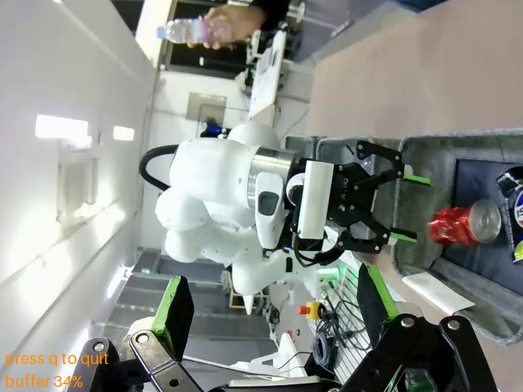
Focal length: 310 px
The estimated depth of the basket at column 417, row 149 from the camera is 44 centimeters.
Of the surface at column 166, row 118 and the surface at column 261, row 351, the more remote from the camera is the surface at column 166, row 118.
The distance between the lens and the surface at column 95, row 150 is 343 centimeters.
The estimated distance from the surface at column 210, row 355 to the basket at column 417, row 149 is 423 centimeters.
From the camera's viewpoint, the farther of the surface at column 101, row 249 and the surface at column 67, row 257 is the surface at column 101, row 249.
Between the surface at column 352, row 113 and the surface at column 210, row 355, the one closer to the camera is the surface at column 352, row 113.
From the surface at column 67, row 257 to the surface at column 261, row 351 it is 296 centimeters.
